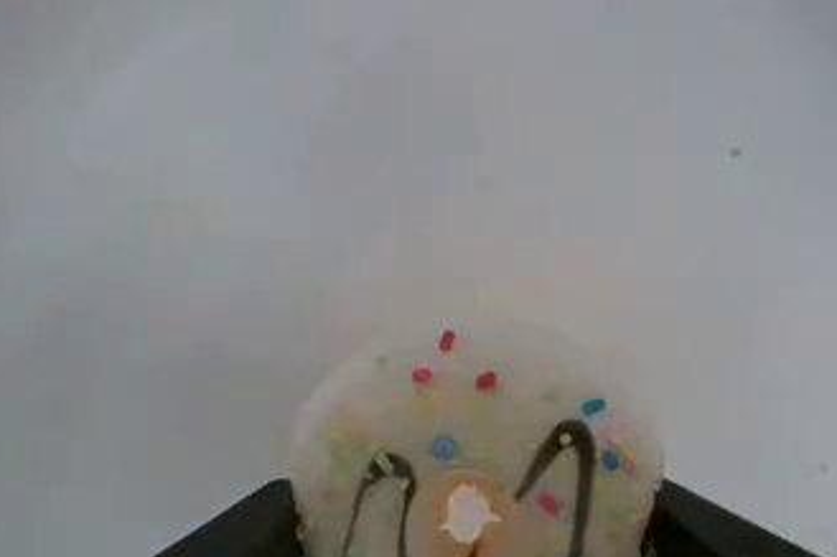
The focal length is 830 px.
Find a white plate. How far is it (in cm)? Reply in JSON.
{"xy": [756, 138], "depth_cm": 10.6}
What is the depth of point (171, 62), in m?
0.10
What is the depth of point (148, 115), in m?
0.10
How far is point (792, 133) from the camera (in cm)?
10.4
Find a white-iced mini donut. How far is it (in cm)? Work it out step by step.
Position in the image: (474, 461)
Opposite edges: (296, 495), (641, 528)
Size in the image = √((641 − 296)² + (528 − 495)²) = 347 px
Physical size ≈ 4.0 cm
Distance = focal length × physical size / size in the image = 830 × 4.0 / 347 = 9.6 cm
